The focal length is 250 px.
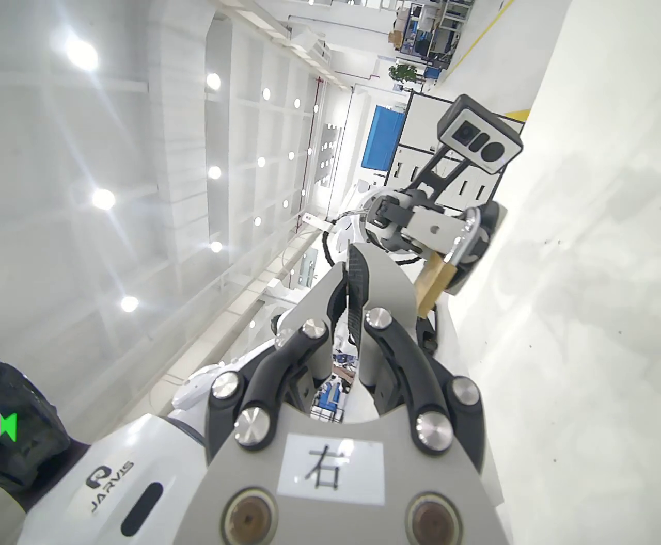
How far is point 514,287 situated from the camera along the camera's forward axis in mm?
345

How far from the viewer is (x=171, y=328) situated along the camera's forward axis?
3.831 metres

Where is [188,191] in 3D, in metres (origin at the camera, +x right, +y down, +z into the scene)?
(-2.129, -0.943, 3.488)

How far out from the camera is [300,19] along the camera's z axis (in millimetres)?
4625

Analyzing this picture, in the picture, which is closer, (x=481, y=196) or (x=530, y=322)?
(x=530, y=322)

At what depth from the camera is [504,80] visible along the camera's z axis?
89.74 inches

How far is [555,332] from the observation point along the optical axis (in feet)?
0.829

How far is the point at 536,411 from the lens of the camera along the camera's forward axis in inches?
9.70

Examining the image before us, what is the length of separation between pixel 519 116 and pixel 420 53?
4396 millimetres

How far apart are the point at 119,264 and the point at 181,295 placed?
115.1cm

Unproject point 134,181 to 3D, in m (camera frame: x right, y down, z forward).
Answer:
(-2.433, -0.901, 2.831)

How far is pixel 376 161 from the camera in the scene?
2.046 m

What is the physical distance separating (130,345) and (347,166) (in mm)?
5470

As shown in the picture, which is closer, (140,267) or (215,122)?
(140,267)

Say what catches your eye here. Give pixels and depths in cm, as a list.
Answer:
- lock (436, 283): 19.7 cm

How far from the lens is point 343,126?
5.945 metres

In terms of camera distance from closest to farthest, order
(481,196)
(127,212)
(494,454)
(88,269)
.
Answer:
(494,454) → (481,196) → (88,269) → (127,212)

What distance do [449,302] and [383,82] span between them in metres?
6.587
